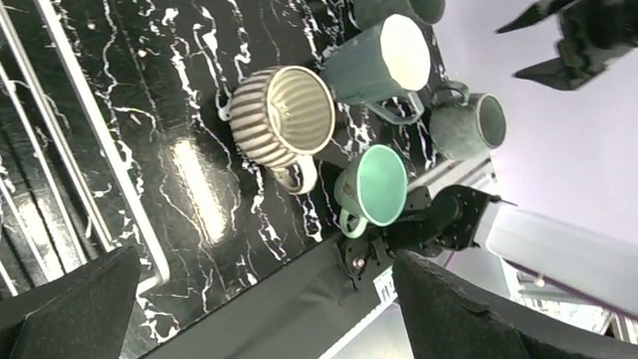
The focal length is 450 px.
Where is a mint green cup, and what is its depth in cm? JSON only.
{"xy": [370, 190], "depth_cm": 54.8}
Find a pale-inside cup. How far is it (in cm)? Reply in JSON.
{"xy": [406, 56], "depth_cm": 48.8}
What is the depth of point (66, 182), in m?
0.38
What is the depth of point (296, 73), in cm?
44.5
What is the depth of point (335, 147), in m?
0.57
